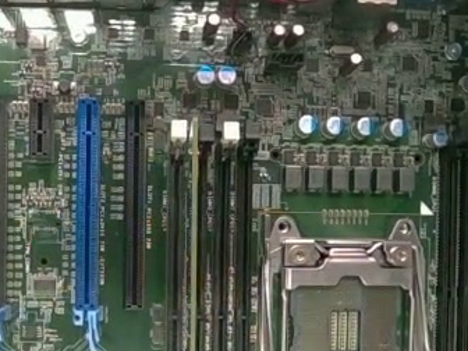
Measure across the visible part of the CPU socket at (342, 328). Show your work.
Physical span: about 7.7 cm
Edge pixels: (260, 330), (426, 326)
Span in the image = sqrt((426 - 260)^2 + (330 - 326)^2) = 166 px
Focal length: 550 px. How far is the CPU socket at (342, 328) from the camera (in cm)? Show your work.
Distance from the camera = focal length * physical span / span in the image = 550 * 7.7 / 166 = 25.5 cm
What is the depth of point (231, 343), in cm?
24.6
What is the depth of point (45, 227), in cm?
24.2
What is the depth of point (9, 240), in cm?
24.1
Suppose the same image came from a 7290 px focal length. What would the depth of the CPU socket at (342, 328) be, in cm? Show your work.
Distance from the camera = focal length * physical span / span in the image = 7290 * 7.7 / 166 = 338.2 cm
